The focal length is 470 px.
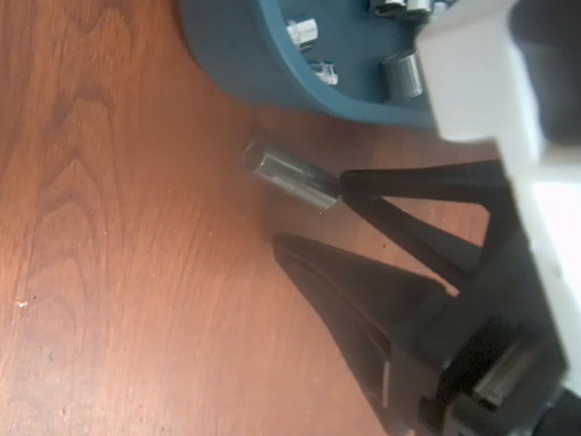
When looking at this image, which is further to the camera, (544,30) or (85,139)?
(85,139)

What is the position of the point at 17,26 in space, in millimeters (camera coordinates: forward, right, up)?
(147, -96, 65)

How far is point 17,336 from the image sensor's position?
160mm

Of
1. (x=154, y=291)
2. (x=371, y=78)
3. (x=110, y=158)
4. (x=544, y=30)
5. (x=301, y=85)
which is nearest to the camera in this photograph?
(x=544, y=30)

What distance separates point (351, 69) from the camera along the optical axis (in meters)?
0.253

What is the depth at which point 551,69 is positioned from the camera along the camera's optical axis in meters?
0.113

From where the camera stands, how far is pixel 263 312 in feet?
0.788

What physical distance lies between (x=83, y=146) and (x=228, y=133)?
0.223 feet

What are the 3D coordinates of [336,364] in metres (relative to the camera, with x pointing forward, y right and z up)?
(0.277, 0.021, -0.074)

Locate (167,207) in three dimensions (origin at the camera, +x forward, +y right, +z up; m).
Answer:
(0.198, -0.053, 0.004)

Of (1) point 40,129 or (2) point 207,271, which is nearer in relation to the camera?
(1) point 40,129

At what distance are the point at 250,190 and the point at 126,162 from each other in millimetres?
64

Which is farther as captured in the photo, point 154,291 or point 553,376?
point 154,291

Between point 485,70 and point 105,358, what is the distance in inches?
6.25

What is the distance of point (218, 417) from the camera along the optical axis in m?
0.230

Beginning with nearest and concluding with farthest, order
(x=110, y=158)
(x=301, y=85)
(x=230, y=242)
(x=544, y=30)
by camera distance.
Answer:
(x=544, y=30), (x=301, y=85), (x=110, y=158), (x=230, y=242)

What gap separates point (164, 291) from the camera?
20.2cm

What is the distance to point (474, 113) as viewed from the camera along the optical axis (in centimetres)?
12.4

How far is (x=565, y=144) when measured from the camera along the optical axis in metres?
0.119

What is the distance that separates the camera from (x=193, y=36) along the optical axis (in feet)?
0.593

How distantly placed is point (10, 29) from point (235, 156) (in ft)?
0.354

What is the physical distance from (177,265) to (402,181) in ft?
0.322

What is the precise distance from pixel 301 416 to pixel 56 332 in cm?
14.5
